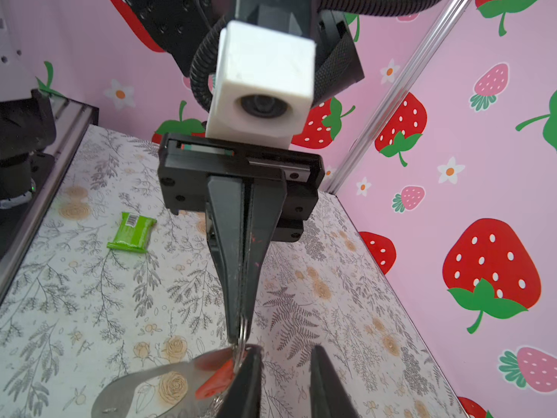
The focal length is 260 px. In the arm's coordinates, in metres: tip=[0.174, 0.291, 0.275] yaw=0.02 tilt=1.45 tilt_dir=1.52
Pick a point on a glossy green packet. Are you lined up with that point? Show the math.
Glossy green packet: pixel (134, 230)
Where the gripper would land if lowered vertically: below the image
Error right in the image ≈ -0.132 m
Error up in the image ≈ 0.275 m
Image right, in the arm's axes = (cos(yaw), sin(yaw)) = (cos(0.02), sin(0.02)) = (1.000, 0.020)
Image up, in the arm's axes = (-sin(yaw), cos(yaw)) = (-0.020, 1.000)
Move = error right × image right + error up × image up = -0.132 × (1.000, 0.020) + 0.275 × (-0.020, 1.000) = (-0.138, 0.272) m
Goal = tip + move = (0.174, 0.291) + (-0.138, 0.272) = (0.036, 0.563) m
Length of the move = √((-0.138)² + 0.272²) = 0.305 m
Lined up (within 0.02 m)? 0.305 ≥ 0.02, so no
